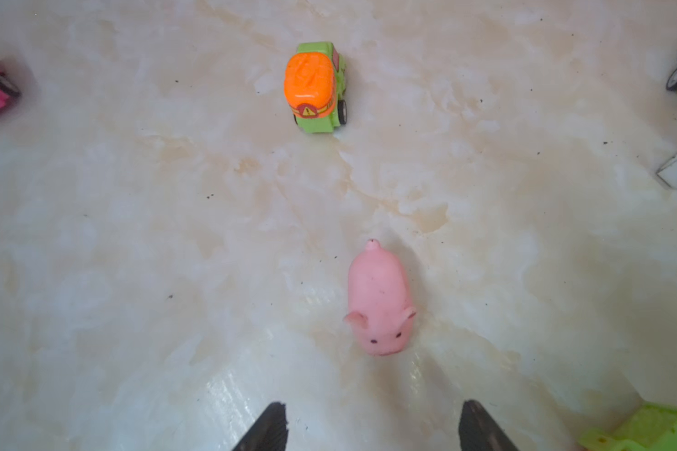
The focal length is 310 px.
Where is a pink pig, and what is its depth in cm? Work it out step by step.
Location: (382, 313)
Edges: (348, 294), (411, 301)
Apparent size = √((411 - 348)² + (301 - 294)²) = 63 px
Real size ≈ 2.9 cm
Distance = focal length · real size / apparent size = 310 · 2.9 / 63 = 14.3 cm
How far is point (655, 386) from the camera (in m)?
0.145
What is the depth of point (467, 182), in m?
0.176
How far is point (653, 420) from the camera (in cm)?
12.8
